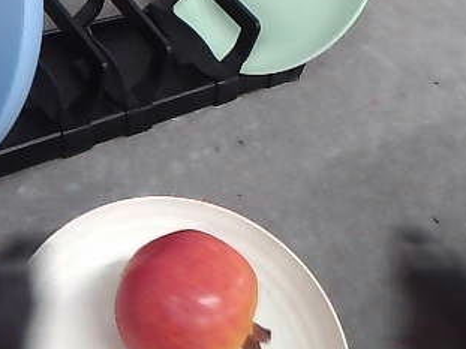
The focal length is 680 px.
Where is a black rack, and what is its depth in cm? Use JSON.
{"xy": [129, 83], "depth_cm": 54.2}
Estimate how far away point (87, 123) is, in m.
0.492
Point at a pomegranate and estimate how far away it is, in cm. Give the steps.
Position in the image: (186, 303)
Edge pixels: (117, 322), (257, 287)
Size in pixels = √((257 − 117)² + (322 − 287)²) = 144 px
Actual size ≈ 7.9 cm
Distance = focal length × actual size ÷ size in pixels = 680 × 7.9 ÷ 144 = 37.3 cm
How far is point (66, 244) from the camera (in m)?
0.416
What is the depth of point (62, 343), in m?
0.385
